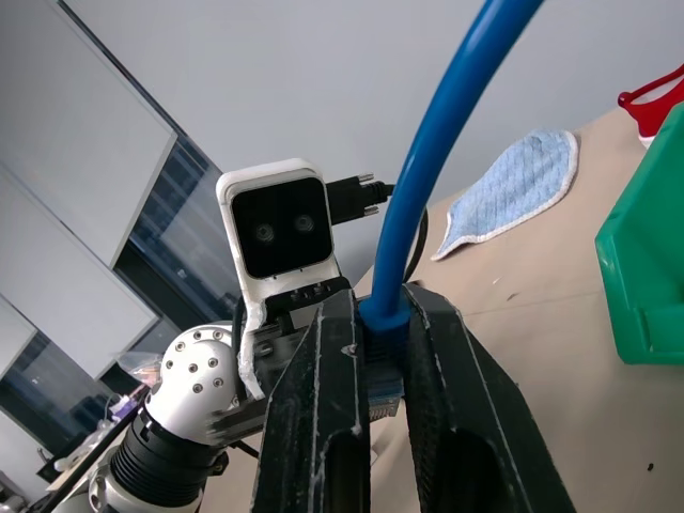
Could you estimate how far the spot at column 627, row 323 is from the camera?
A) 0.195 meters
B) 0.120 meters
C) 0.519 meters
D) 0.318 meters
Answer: A)
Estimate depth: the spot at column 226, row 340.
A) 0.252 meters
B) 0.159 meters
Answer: A)
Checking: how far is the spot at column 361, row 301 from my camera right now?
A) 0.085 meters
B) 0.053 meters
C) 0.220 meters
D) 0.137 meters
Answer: A)
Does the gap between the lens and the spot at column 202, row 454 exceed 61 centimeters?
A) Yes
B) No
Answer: B)
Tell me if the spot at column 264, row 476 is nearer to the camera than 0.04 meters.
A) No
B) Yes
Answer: A)
